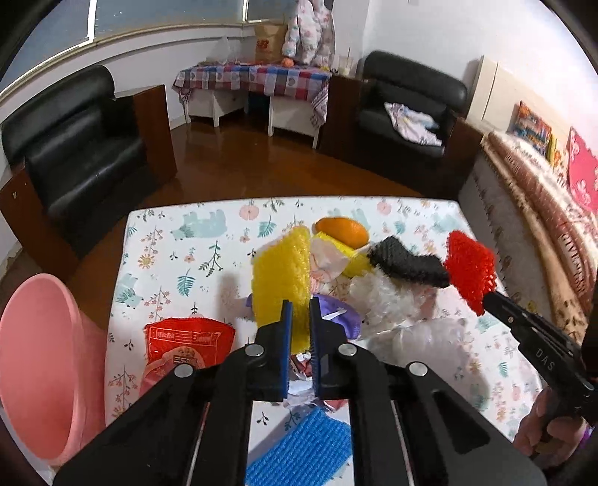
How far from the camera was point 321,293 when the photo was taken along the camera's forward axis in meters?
0.223

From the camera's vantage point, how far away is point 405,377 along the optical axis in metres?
0.064

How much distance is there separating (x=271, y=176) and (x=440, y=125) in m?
1.182

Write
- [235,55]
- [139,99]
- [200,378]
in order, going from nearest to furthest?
[200,378]
[139,99]
[235,55]

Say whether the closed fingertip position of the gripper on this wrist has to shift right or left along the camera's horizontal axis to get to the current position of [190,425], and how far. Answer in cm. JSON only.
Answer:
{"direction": "left", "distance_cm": 3.2}

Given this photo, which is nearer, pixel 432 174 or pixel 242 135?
pixel 432 174

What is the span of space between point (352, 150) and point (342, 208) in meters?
1.133

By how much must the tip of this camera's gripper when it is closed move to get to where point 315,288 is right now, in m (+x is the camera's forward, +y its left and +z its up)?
(0.063, -0.013, -0.001)

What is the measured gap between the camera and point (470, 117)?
1140 mm

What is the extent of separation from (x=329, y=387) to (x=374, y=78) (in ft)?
6.001

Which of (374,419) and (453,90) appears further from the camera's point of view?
(453,90)

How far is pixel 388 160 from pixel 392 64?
32.94 inches

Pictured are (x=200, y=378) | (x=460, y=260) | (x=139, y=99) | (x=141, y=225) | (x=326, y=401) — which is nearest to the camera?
(x=200, y=378)

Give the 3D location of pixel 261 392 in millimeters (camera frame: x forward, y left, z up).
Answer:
(64, 13, -48)

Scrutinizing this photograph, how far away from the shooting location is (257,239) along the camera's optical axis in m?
0.255

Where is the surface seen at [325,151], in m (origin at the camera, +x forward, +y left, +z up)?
(1.382, -0.162, 0.603)

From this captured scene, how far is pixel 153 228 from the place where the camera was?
237 millimetres

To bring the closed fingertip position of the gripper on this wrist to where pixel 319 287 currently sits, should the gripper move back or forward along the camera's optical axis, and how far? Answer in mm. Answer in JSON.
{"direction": "forward", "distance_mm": 77}

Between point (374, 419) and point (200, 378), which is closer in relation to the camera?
point (374, 419)

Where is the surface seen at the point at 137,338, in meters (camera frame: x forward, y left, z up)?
(0.162, 0.151, -0.086)

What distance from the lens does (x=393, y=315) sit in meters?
0.171

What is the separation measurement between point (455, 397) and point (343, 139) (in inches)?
54.97

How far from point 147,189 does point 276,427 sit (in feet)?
3.862

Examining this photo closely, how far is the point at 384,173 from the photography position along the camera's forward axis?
4.134 feet

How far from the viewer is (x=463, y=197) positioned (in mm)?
1041

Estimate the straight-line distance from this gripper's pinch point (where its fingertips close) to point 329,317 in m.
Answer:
0.060

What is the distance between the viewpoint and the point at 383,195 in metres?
1.176
